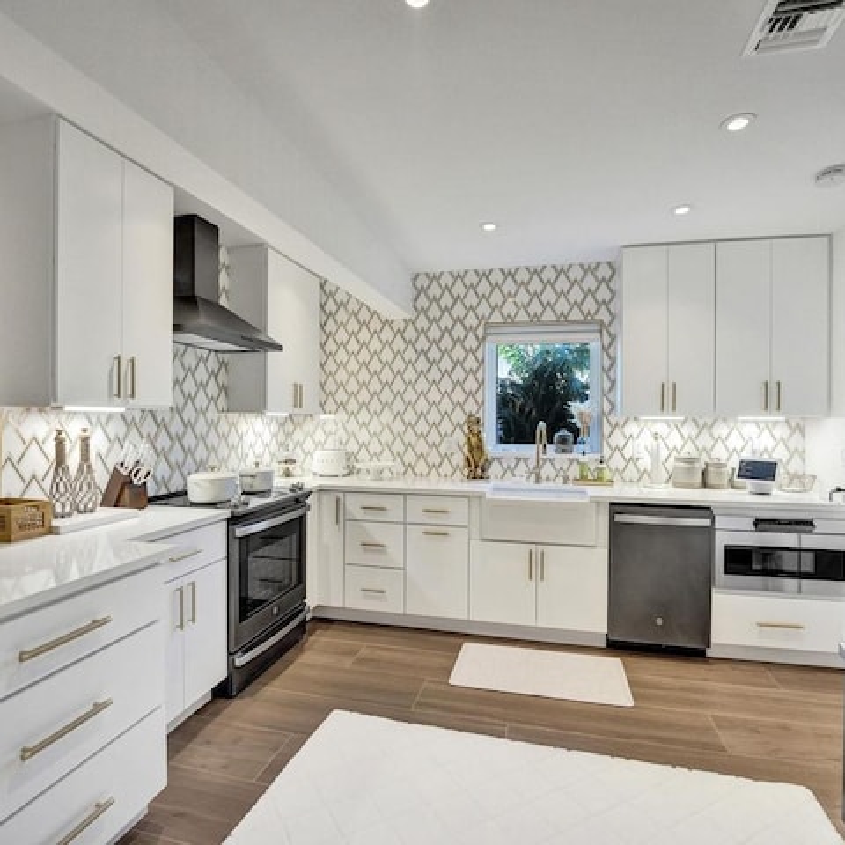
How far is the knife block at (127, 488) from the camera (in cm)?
236.9
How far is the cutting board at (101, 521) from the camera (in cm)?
205.5
